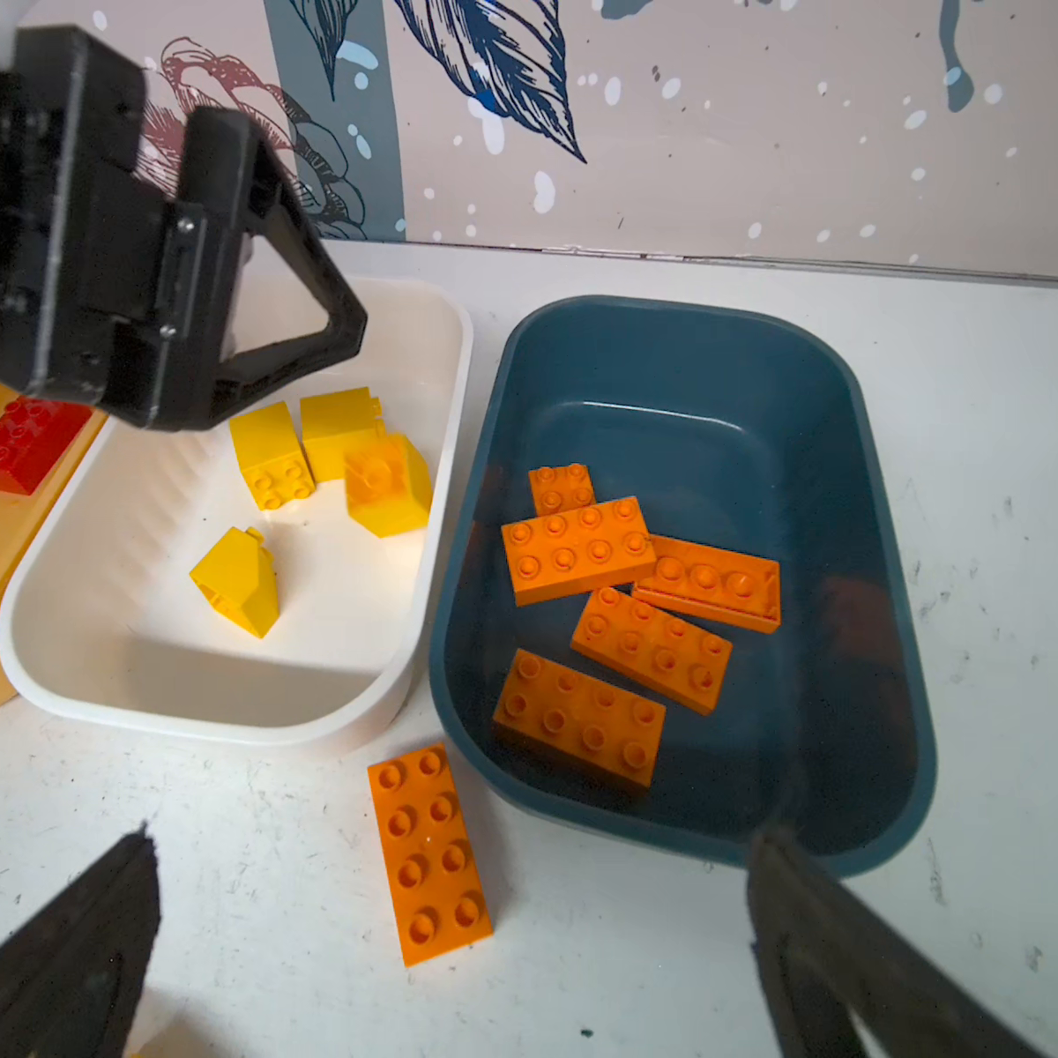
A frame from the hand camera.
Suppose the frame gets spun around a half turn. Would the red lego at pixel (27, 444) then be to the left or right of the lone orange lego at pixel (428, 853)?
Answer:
right
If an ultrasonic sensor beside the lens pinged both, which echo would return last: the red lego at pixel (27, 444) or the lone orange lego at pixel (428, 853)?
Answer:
the red lego
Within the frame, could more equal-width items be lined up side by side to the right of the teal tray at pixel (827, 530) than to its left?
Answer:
no
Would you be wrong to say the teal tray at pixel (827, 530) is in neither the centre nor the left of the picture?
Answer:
no
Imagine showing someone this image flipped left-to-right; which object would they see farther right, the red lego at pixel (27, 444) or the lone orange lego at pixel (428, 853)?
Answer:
the red lego
